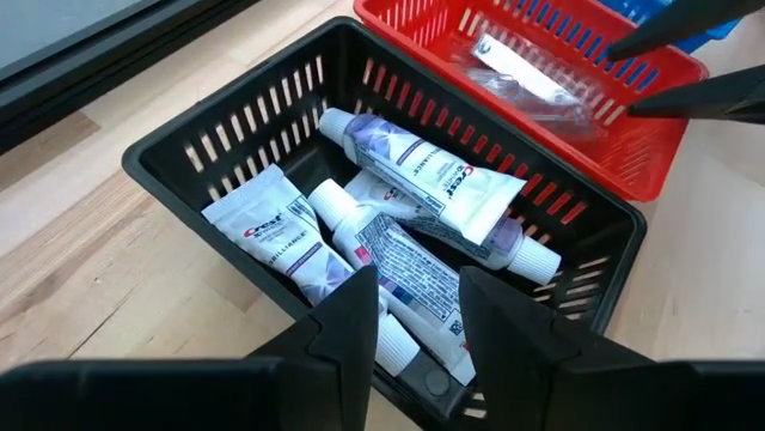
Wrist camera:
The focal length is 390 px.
Along the gripper's pointing direction, how far is the fingertip plane from the white tube at (463, 192), in m? Digits only.
0.054
Which is closer to the end-of-arm tool, the red basket at (434, 28) or the black basket at (248, 129)?
black basket
How far is the white tube at (463, 192) from the tool's pointing line, up or down, in the wrist camera image, in m? Digits only. Use signs: + is up.
0.012
Relative to where the hand is now, is the white tube at (463, 192) left or right?
right
